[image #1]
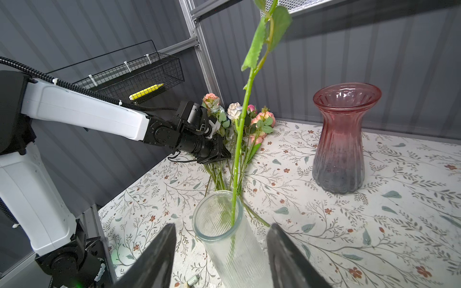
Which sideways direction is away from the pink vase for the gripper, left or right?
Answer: left
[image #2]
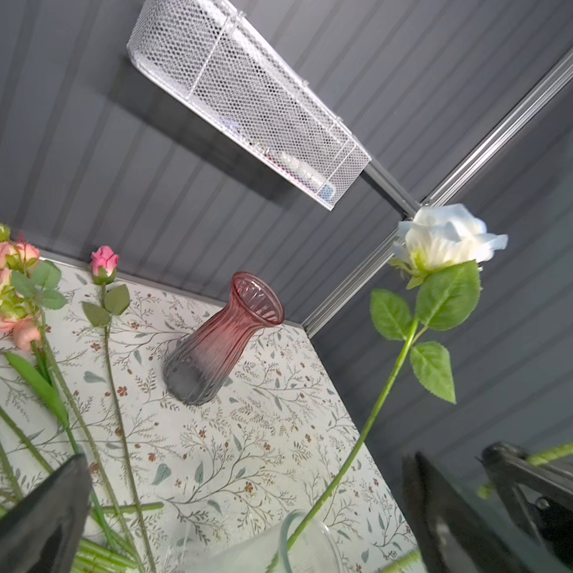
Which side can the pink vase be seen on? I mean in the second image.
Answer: left
